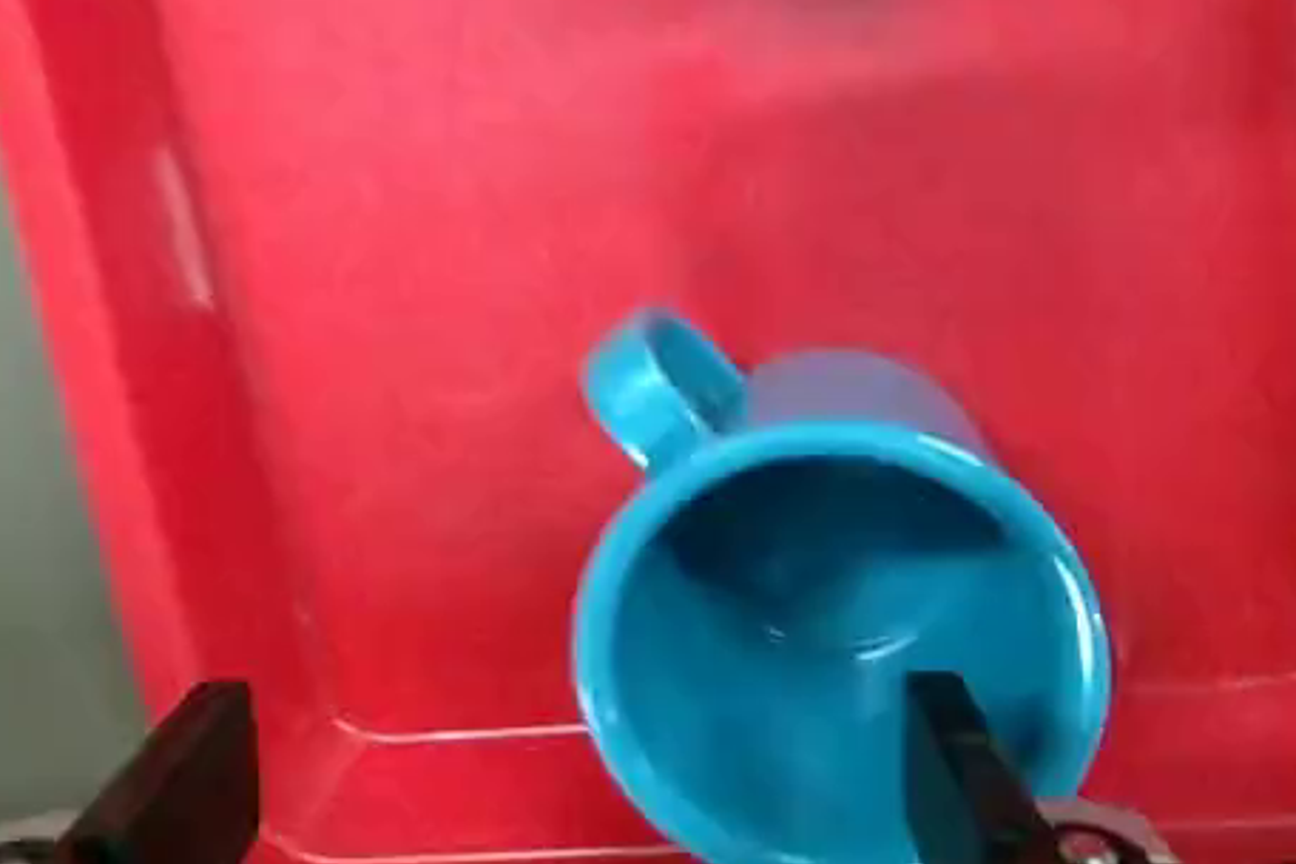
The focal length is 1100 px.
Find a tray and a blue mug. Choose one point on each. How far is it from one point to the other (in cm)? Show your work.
Tray: pixel (1027, 4), depth ≈ 20.0 cm
Blue mug: pixel (825, 538), depth ≈ 21.8 cm
Gap in the image plane ≈ 10.7 cm
Depth gap = 21.8 - 20.0 = 1.8 cm
Total distance = √(gap in the image plane² + depth gap²) = √(10.7² + 1.8²) = 10.9 cm
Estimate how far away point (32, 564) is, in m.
0.263
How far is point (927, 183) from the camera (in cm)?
20.9
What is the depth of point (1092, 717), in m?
0.154
